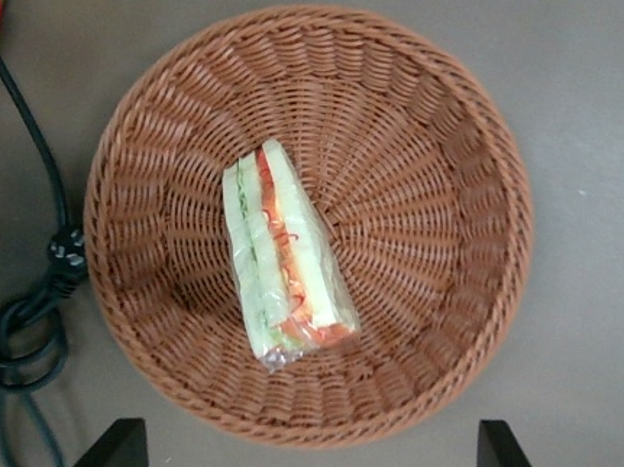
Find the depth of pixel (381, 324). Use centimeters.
About 41.2 cm from the camera.
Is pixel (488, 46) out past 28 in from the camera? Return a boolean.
False
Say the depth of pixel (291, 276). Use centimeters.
It's 31.7 cm away.
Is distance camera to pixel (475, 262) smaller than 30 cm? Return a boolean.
False
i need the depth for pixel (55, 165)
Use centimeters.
Roughly 43.4 cm.
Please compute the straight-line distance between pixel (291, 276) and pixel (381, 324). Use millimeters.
They're about 121 mm apart.
